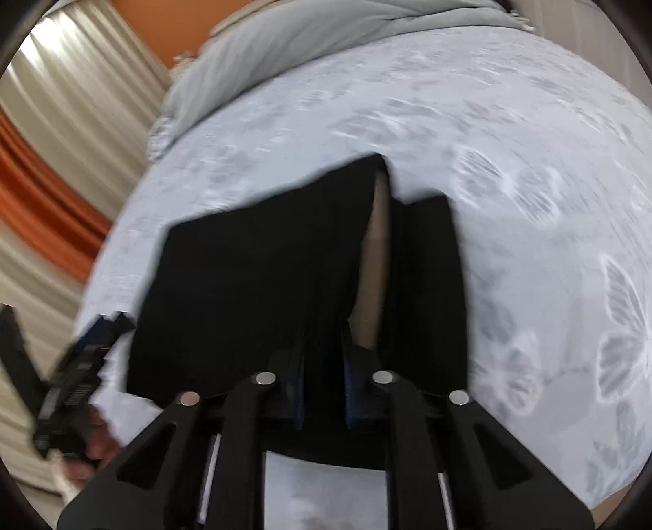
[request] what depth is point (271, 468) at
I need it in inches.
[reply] 5.1
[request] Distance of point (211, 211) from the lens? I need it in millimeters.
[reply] 328
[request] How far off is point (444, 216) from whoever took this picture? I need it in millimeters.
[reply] 163
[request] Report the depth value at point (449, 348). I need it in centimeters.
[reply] 11.8
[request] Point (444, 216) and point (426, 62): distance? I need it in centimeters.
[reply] 43.8
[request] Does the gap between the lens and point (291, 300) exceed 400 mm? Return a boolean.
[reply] False
